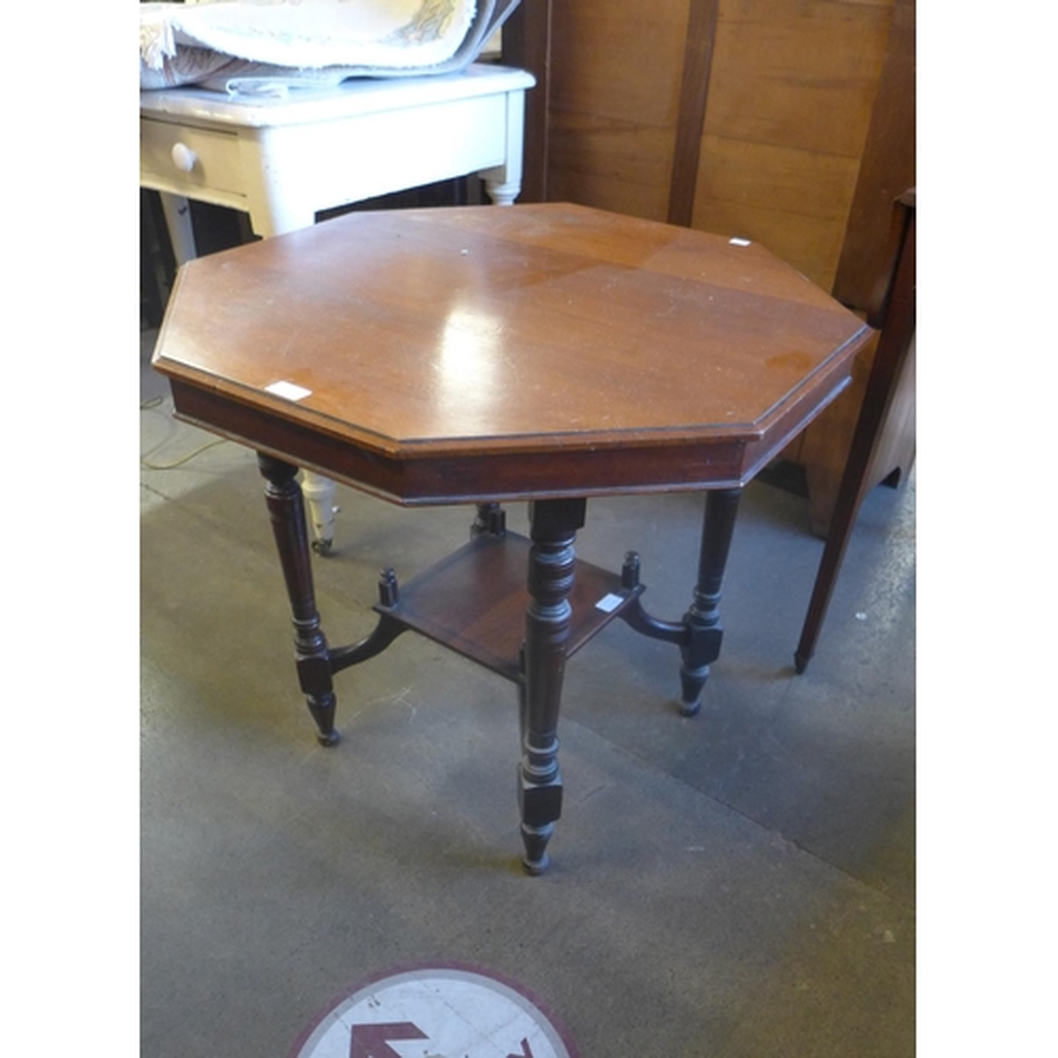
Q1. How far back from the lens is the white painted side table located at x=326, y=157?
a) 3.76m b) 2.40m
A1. b

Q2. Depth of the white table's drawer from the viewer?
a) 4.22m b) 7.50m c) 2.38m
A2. c

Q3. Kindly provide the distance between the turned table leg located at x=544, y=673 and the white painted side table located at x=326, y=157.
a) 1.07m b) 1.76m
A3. a

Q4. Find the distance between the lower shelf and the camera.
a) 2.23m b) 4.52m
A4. a

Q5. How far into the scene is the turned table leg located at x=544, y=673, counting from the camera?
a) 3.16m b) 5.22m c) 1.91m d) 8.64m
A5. c

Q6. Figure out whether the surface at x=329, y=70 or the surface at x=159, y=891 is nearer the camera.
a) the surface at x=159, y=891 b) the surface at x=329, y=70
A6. a

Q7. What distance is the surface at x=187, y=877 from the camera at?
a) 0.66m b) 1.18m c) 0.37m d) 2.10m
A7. d

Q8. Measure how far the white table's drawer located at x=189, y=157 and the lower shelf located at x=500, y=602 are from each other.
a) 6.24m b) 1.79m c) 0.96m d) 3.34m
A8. c

